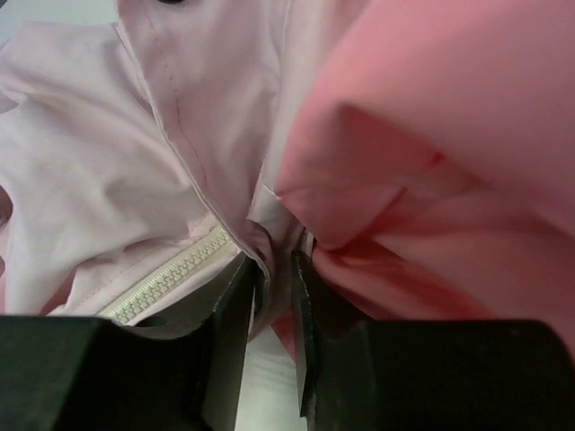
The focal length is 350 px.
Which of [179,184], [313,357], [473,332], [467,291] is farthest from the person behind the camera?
[179,184]

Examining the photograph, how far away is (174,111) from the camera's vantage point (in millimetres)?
154

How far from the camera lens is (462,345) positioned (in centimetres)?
3.3

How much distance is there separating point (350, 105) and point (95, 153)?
0.129 metres

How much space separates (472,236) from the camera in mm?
111

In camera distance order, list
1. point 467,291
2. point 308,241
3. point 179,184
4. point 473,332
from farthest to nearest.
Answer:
1. point 179,184
2. point 308,241
3. point 467,291
4. point 473,332

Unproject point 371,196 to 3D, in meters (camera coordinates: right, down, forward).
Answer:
(0.029, -0.008, 0.121)

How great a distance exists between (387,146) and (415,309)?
2.09 inches

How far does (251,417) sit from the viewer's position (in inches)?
6.53

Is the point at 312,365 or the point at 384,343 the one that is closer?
the point at 384,343

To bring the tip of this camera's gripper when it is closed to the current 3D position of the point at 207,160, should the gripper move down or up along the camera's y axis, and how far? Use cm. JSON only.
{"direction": "up", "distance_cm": 4.3}

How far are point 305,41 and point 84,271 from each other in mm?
143

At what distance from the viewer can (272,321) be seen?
0.149 metres

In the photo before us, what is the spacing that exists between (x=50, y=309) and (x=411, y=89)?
7.62 inches

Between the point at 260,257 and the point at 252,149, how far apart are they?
5.0 centimetres

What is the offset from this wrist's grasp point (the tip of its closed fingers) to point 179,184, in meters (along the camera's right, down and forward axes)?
(-0.044, -0.033, 0.013)

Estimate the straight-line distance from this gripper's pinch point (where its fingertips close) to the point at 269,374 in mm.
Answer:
57

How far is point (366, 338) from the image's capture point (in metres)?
0.040

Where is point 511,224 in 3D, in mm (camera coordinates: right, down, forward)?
(68, 1, 106)

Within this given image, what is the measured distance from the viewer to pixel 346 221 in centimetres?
12.4

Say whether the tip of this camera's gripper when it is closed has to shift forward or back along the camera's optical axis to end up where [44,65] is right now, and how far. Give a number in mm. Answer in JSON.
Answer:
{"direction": "forward", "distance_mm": 38}

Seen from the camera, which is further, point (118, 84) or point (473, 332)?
point (118, 84)

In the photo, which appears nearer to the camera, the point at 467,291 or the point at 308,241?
the point at 467,291

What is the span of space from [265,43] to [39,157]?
12.4cm

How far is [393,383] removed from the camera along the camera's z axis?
38 millimetres

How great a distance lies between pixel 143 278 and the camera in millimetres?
158

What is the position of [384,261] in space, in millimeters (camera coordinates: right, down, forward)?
(35, 15, 126)
